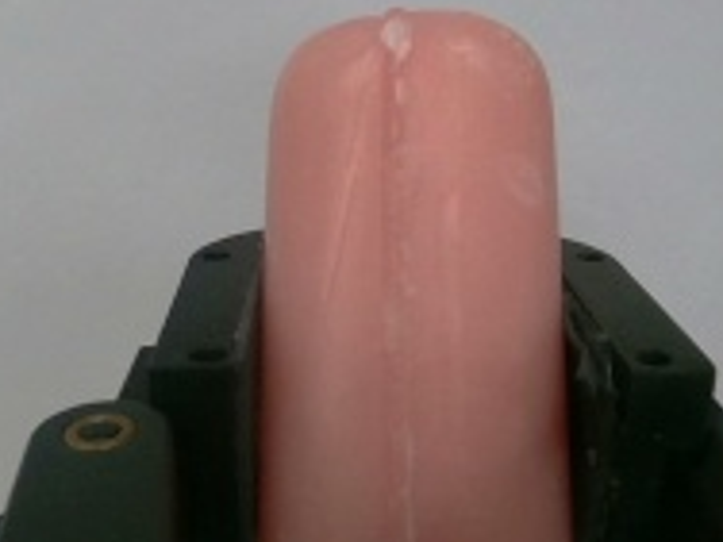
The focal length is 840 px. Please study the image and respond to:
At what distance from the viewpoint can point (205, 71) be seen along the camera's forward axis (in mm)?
188

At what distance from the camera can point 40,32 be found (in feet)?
0.620

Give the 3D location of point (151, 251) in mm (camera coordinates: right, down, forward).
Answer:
(-44, -4, 174)

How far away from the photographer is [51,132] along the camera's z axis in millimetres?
181

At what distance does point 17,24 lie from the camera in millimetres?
189

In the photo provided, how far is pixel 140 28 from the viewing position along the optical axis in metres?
0.191

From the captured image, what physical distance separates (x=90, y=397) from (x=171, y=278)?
0.029m

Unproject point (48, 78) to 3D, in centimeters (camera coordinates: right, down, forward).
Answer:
(-6.9, -4.2, 18.5)

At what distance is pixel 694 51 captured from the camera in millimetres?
196

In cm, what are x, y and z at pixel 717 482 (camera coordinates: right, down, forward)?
(3.1, 1.8, 7.2)

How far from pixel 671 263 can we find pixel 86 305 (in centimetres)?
12.2

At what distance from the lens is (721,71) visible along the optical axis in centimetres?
19.4

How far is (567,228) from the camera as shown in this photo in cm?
18.0

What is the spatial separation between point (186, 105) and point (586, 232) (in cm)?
9.1

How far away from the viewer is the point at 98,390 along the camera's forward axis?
0.536 feet

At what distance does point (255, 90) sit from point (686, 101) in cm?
9.6

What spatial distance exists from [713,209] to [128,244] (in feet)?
0.411
